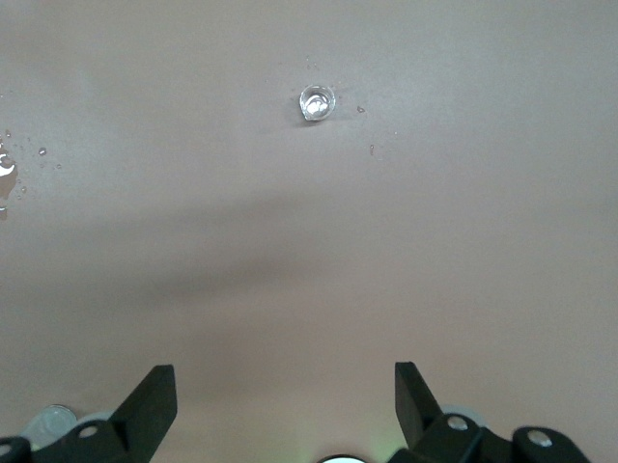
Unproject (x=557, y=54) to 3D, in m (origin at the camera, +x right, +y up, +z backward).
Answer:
(0.361, 0.262, -0.542)

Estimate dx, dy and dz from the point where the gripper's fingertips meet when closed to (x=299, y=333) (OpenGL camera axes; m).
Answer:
(-0.009, -0.114, -0.482)

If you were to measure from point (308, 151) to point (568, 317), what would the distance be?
1.725ft

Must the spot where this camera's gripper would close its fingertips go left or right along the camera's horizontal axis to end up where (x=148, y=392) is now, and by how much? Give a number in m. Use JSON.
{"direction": "left", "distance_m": 0.047}

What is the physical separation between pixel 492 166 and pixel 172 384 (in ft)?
1.862

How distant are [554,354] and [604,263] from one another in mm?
178

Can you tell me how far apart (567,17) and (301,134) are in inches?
16.34

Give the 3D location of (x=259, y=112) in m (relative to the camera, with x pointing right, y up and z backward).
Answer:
(-0.079, 0.183, -0.566)

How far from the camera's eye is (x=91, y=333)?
64.8cm

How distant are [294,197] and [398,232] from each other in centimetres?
17.6

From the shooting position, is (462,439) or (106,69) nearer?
(462,439)

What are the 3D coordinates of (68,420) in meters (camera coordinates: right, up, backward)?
(-0.441, -0.340, -0.671)

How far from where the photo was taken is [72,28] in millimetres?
539

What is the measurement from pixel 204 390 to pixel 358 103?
55.8 cm

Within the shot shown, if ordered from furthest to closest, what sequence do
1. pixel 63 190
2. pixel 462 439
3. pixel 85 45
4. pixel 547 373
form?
pixel 547 373 > pixel 63 190 > pixel 85 45 > pixel 462 439

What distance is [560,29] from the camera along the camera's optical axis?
53.5 centimetres

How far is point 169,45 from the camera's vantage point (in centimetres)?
54.5

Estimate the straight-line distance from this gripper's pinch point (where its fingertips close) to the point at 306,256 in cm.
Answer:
45.2

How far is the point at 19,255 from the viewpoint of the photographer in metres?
0.617

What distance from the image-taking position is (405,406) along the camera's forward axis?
13.9 cm

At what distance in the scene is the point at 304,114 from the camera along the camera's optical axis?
565mm

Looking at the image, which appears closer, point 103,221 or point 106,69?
point 106,69

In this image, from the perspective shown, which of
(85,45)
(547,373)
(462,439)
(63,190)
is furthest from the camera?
(547,373)

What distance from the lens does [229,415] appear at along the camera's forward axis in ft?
2.240

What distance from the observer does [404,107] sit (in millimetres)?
562

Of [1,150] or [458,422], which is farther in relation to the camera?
[1,150]

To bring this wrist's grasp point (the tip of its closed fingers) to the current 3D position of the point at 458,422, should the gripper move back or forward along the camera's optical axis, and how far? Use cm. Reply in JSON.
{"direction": "back", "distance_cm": 6.0}
